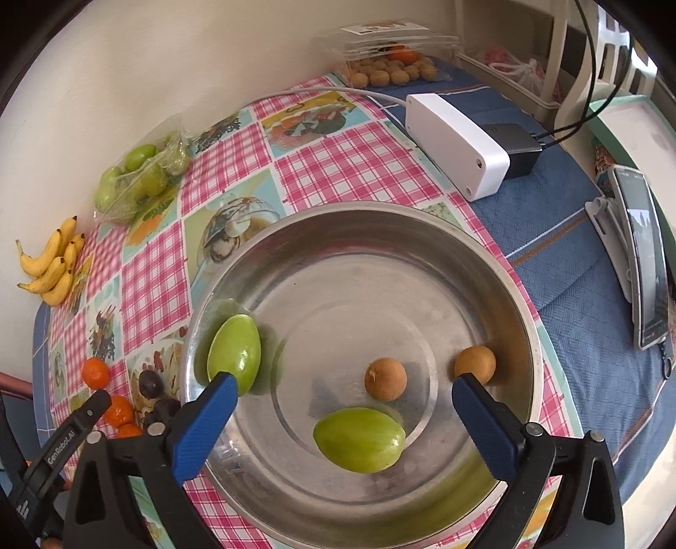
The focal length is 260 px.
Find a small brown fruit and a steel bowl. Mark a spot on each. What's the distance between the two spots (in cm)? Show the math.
Small brown fruit: at (385, 379), depth: about 14.1 cm
Steel bowl: at (422, 220), depth: about 15.6 cm
Difference in the image plane: about 9.9 cm
Depth difference = 15.6 - 14.1 = 1.5 cm
Distance = sqrt(difference in the image plane^2 + depth difference^2) = sqrt(9.9^2 + 1.5^2) = 10.0 cm
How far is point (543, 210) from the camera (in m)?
0.175
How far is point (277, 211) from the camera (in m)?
0.223
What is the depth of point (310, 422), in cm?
16.3
